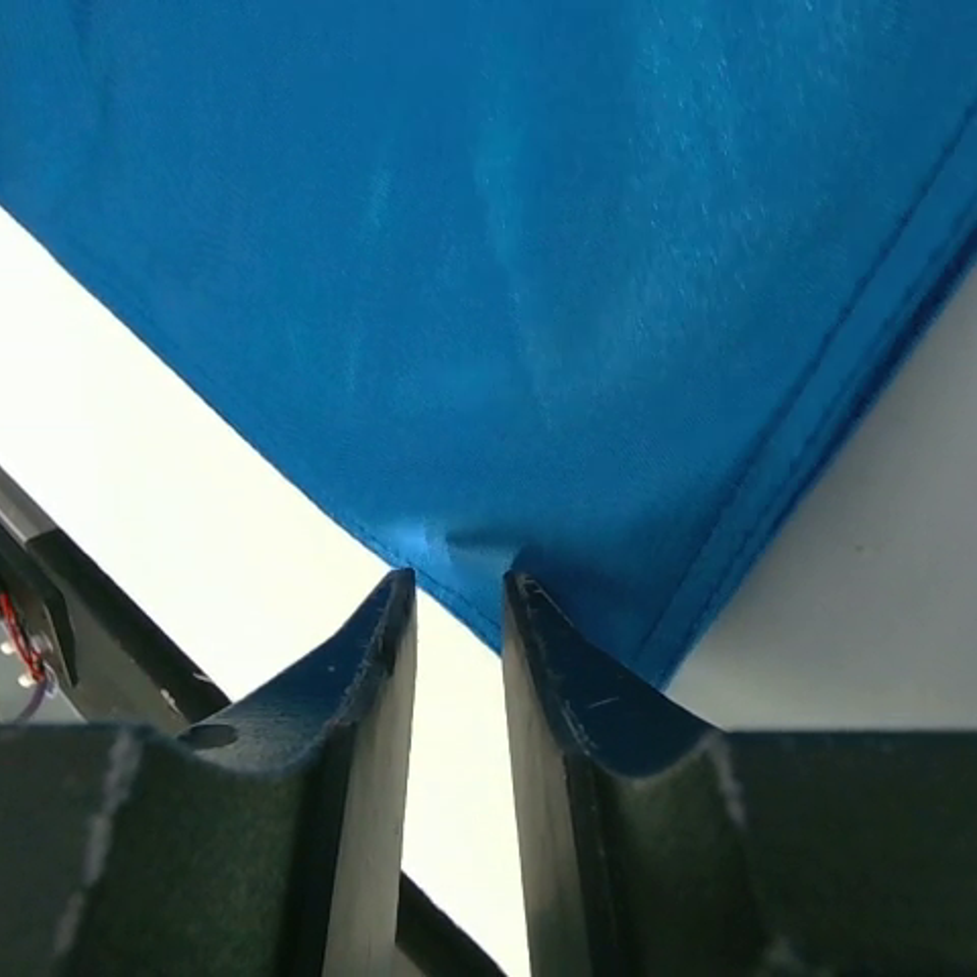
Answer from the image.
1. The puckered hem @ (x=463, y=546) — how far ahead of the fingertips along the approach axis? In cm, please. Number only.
0.9
